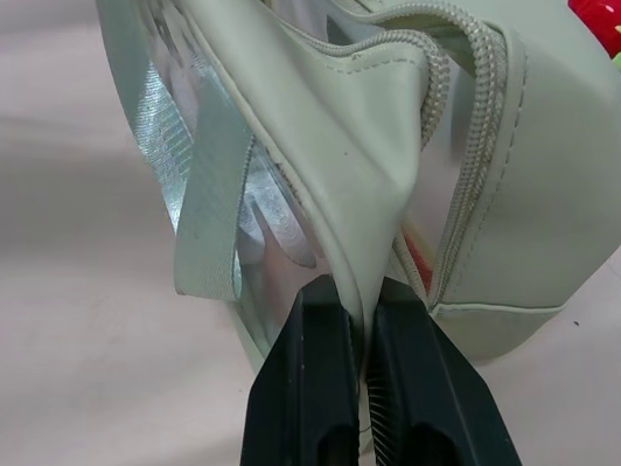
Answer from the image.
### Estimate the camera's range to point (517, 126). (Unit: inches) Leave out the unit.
3.4

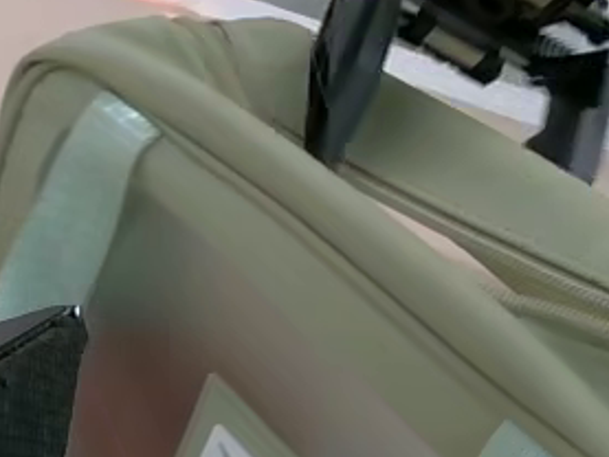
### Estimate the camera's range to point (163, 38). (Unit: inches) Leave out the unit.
9.4

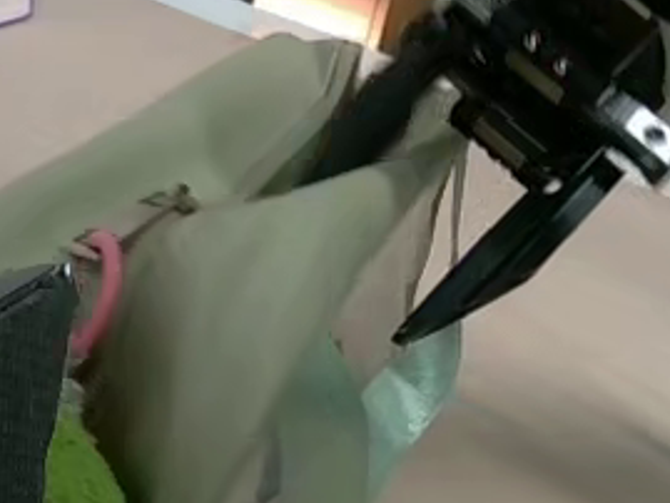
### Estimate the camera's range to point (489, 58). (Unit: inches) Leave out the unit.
10.4

